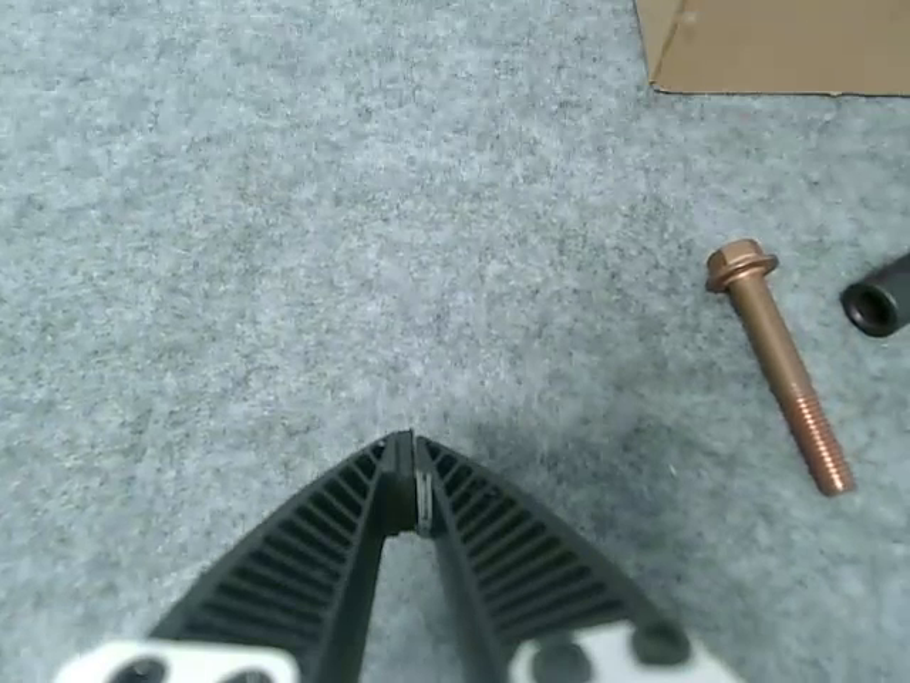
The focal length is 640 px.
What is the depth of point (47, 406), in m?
0.180
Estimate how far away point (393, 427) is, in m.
0.179
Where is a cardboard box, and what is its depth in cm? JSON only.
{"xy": [705, 46], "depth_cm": 22.0}
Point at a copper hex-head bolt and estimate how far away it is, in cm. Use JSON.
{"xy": [741, 263], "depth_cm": 18.9}
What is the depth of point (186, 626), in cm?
7.9
